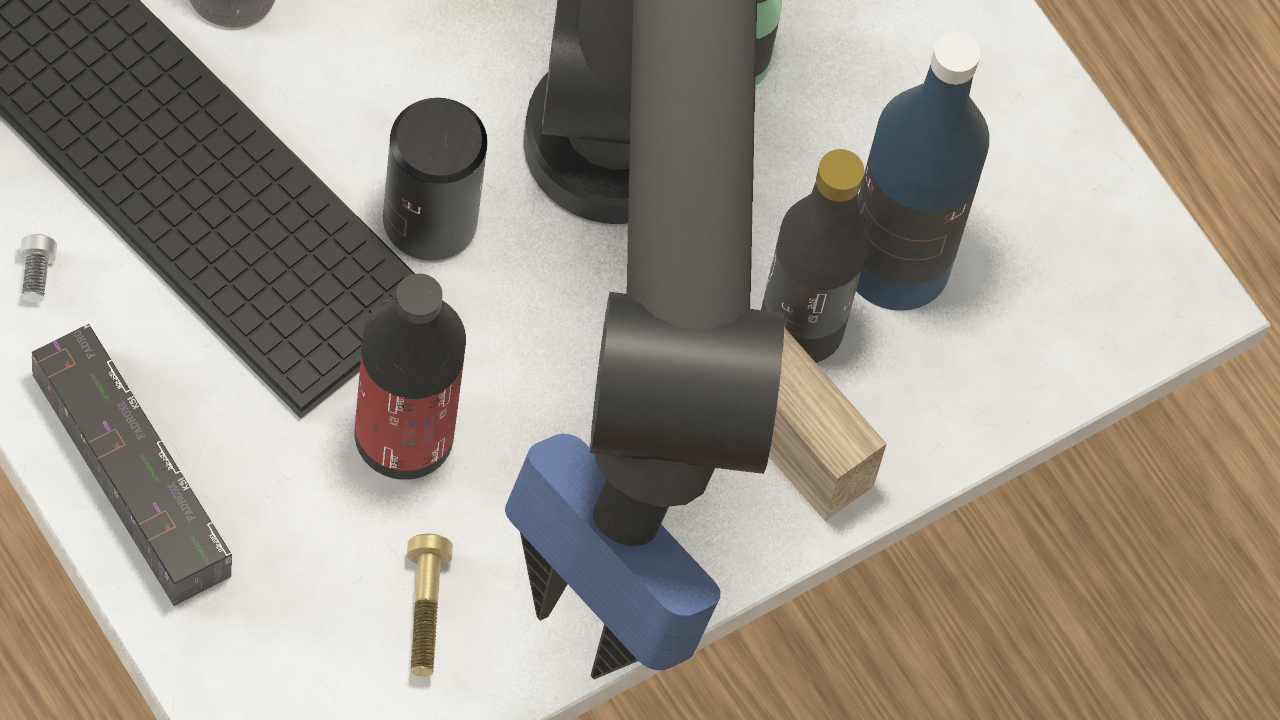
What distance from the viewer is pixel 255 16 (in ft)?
12.183

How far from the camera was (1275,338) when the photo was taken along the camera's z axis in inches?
179.42

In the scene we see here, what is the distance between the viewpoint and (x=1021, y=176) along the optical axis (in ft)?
12.225

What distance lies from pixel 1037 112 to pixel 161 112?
0.620 m

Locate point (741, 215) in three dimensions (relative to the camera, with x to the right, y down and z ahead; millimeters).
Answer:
(60, -86, 3132)

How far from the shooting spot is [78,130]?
3662 mm

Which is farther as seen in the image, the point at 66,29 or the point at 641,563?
the point at 66,29

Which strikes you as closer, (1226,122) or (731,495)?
(731,495)

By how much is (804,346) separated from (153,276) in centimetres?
45.0

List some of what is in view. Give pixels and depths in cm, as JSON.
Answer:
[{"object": "bottle", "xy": [409, 381], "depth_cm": 344.7}]

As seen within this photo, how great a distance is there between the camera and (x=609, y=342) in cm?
310.5

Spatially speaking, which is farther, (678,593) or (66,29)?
(66,29)

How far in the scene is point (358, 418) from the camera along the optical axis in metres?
3.551

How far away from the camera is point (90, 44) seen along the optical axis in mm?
3689

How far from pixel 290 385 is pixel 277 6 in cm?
30.4

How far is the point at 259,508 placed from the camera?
11.693 feet

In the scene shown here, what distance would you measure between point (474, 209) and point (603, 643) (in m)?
0.454

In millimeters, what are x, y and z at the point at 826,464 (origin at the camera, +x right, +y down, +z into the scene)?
(125, 70, 3538)
